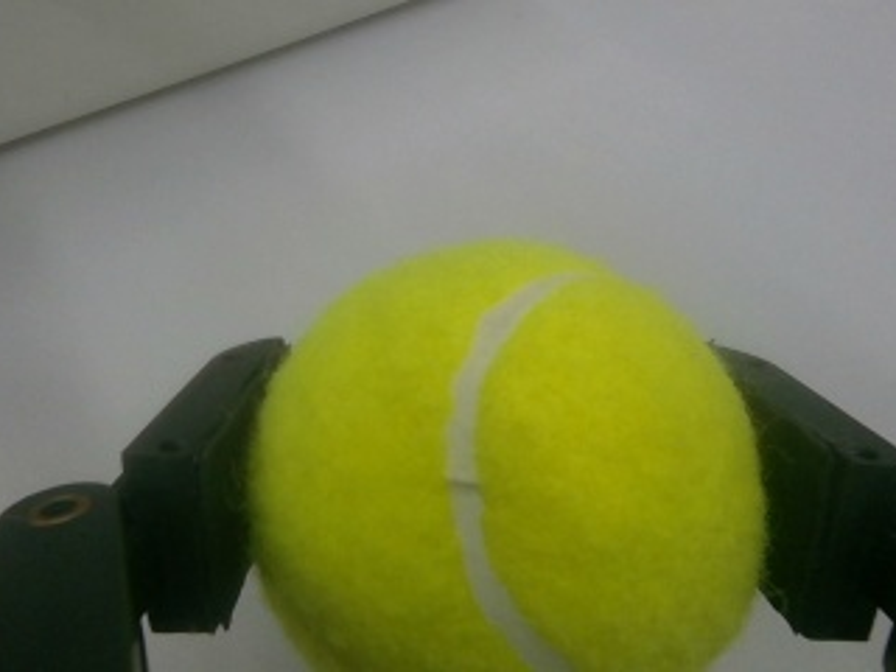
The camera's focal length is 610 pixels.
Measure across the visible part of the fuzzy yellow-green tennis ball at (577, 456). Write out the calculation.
Real span ≈ 6.0 cm
Endpoints: (253, 456), (754, 456)
Apparent span = 754 - 253 = 501 px
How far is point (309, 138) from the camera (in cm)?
21.6
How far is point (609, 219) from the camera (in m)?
0.19
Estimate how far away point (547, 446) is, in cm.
6.2
